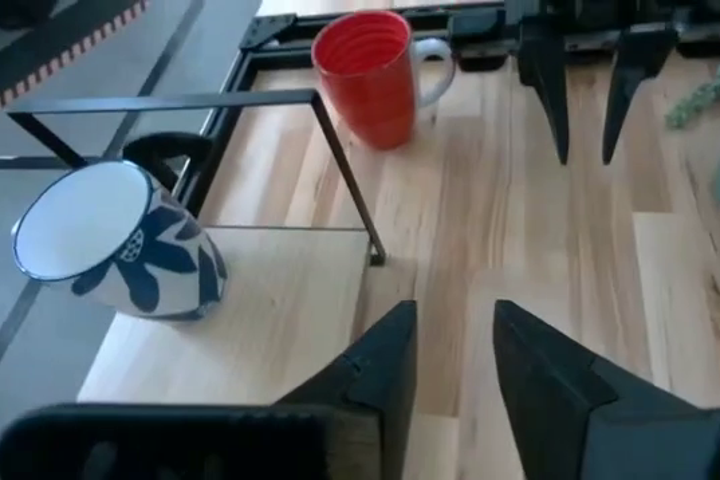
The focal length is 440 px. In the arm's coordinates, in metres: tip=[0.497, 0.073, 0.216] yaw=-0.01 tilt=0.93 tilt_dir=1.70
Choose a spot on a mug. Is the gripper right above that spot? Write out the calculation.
Mug: at (110, 242)
Going straight down, the gripper lands at: (498, 444)
Error right in the picture ≈ -0.196 m
Error up in the picture ≈ 0.085 m
Picture right, in the arm's axes = (cos(yaw), sin(yaw)) = (cos(-0.01), sin(-0.01)) = (1.000, -0.010)
Picture up, in the arm's axes = (-sin(yaw), cos(yaw)) = (0.010, 1.000)
Move = error right * picture right + error up * picture up = -0.196 * (1.000, -0.010) + 0.085 * (0.010, 1.000) = (-0.195, 0.087) m
Target = tip + move = (0.497, 0.073) + (-0.195, 0.087) = (0.302, 0.160) m
Length of the move = sqrt((-0.195)^2 + 0.087^2) = 0.214 m
Lined up (within 0.02 m)? 0.214 >= 0.02, so no
